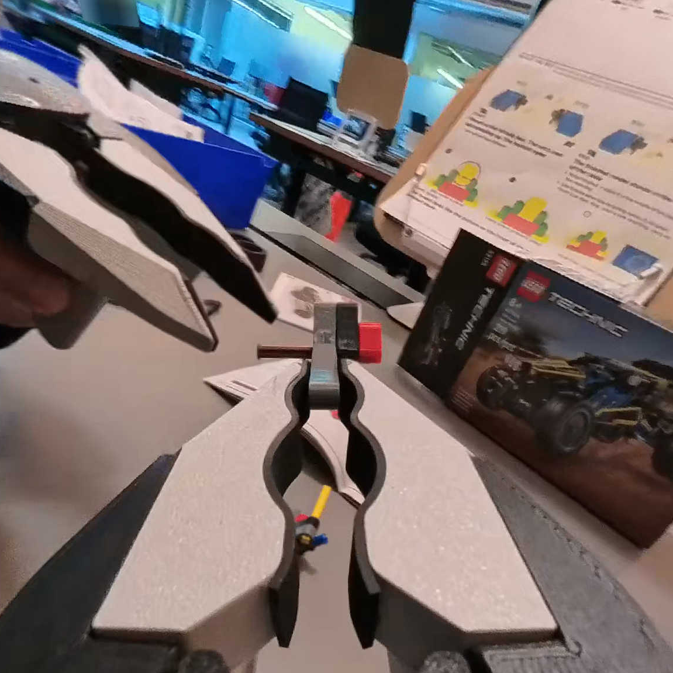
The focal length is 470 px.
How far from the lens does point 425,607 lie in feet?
0.201

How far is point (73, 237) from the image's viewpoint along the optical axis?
147 mm

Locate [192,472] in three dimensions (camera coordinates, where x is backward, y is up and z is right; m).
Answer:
(-0.086, -0.027, -0.028)

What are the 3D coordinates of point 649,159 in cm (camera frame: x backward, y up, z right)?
(-49.0, 16.2, 29.7)

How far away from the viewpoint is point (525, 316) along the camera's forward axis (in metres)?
0.388

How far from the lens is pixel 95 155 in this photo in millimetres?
196

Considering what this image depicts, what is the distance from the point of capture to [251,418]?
103 millimetres

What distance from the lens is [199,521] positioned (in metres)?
0.075

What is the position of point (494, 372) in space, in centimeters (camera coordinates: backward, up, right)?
(-40.5, -3.4, 13.3)

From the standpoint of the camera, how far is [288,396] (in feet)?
0.370

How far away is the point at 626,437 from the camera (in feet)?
1.124

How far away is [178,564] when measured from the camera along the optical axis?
0.067 metres
